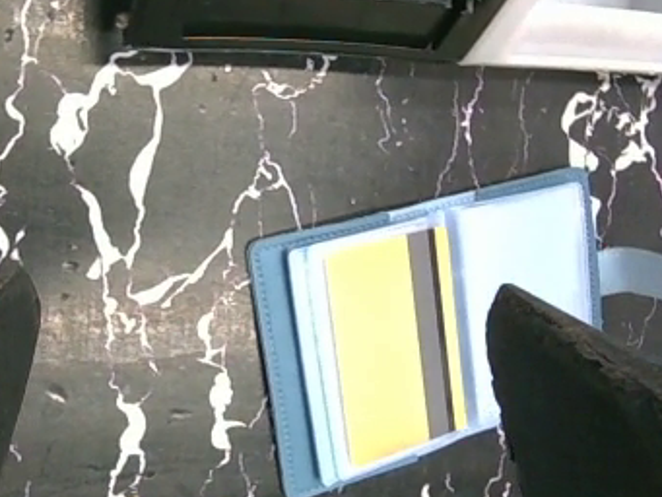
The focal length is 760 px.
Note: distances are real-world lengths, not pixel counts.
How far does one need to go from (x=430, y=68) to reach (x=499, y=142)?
0.05 meters

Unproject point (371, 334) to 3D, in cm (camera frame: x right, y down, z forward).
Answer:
(1.5, 3.2, 29.4)

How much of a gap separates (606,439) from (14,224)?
0.20 metres

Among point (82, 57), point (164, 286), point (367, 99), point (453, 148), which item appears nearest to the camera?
point (82, 57)

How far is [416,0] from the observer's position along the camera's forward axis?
9.48 inches

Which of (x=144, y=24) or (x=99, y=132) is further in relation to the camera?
(x=99, y=132)

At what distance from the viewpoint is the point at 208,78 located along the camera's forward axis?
0.852 feet

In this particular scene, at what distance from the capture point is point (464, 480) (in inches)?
13.37

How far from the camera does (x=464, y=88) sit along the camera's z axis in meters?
0.31

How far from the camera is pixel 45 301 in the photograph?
0.807 feet

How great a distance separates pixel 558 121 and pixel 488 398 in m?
0.12

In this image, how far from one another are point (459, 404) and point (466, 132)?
0.11m

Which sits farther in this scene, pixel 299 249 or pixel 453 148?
pixel 453 148

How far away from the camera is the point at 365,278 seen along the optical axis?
0.947 feet

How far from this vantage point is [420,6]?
24.3 centimetres

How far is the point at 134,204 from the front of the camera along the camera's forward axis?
0.26 meters

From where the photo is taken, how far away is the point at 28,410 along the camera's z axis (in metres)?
0.25

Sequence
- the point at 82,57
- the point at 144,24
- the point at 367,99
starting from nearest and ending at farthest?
the point at 144,24 → the point at 82,57 → the point at 367,99

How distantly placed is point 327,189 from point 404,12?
0.07 metres

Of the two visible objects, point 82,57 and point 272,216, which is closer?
point 82,57

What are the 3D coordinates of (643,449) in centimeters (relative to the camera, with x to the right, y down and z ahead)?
(3.5, 2.3, 9.1)

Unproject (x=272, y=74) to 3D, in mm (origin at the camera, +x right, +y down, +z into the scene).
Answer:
(-21, -63, 270)

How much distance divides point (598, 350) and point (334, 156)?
0.618 ft
